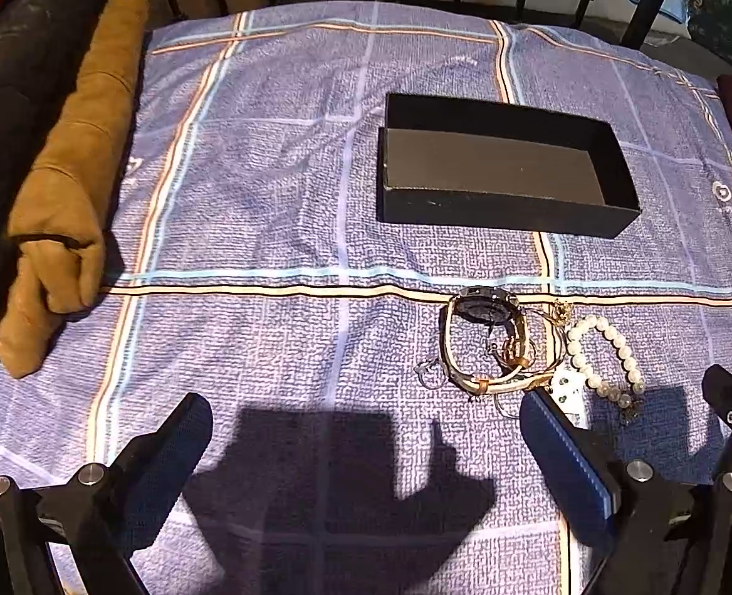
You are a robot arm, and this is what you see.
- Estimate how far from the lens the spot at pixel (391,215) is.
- about 0.265 meters
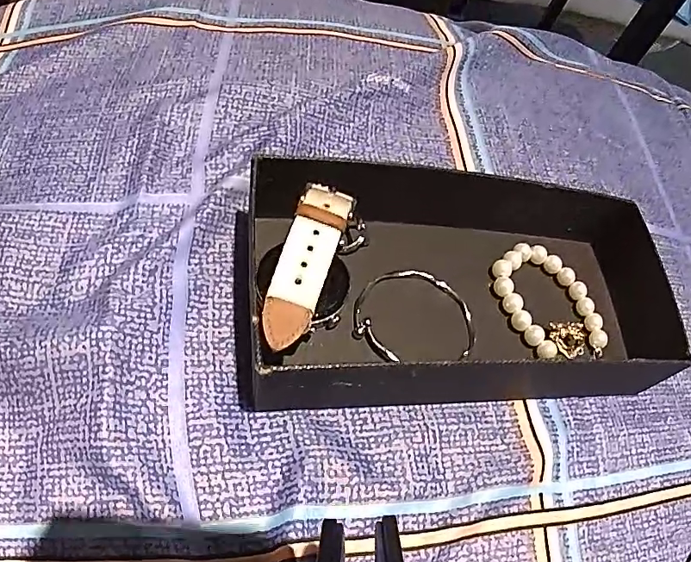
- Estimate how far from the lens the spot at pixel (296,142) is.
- about 0.266 meters
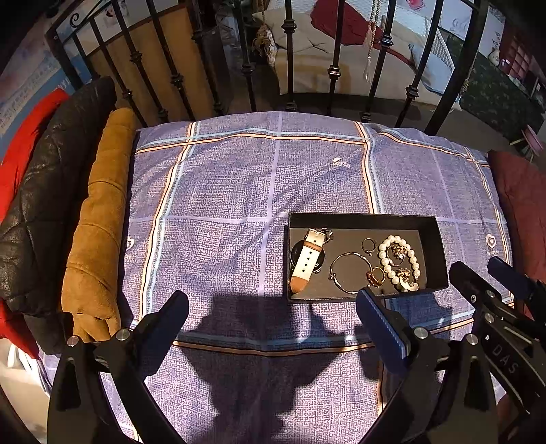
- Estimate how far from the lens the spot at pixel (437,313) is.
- about 0.201 meters
